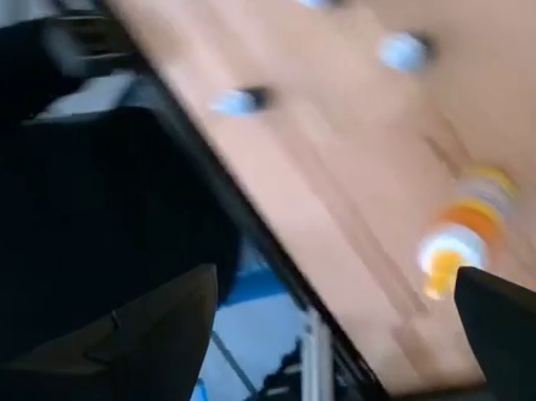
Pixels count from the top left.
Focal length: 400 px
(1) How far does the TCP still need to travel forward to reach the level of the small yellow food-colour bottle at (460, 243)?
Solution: 6.5 centimetres.
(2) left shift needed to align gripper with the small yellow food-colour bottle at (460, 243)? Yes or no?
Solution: No.
